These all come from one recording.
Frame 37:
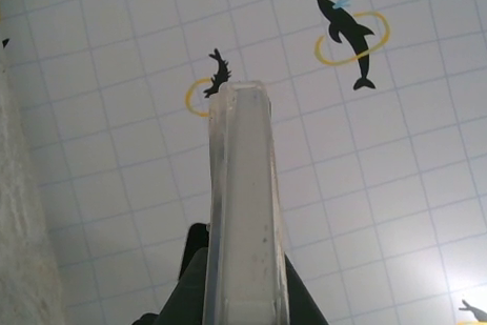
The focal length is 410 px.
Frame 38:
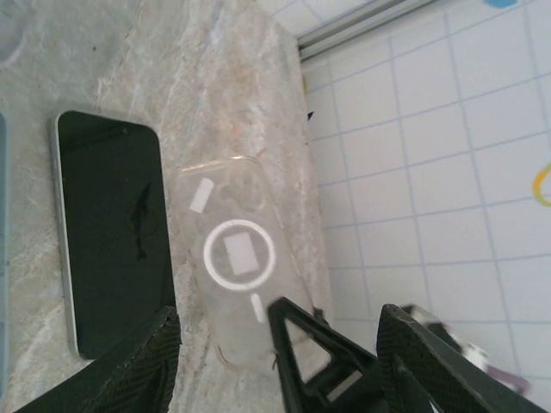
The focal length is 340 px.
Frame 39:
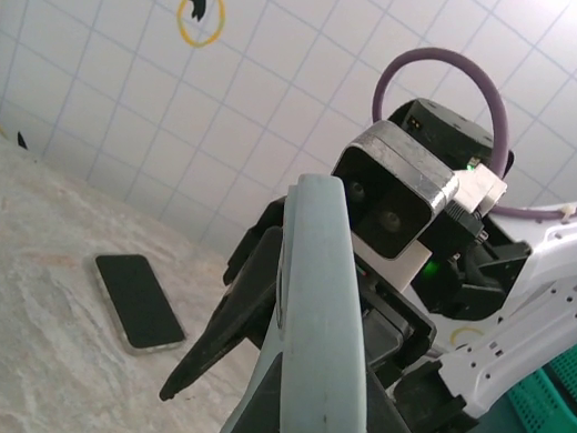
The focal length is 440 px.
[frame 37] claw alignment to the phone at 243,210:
Right by 0.1 cm / up by 2.6 cm.
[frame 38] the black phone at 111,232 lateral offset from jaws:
Left by 10.2 cm.
